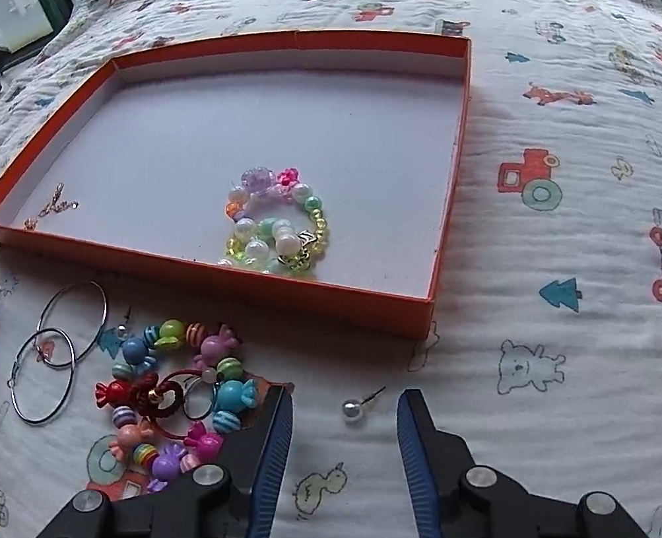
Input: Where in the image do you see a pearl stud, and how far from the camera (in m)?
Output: (354, 408), 0.13 meters
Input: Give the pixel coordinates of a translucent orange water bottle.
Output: not in this picture
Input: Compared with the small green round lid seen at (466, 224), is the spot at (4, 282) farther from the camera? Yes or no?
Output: no small green round lid visible
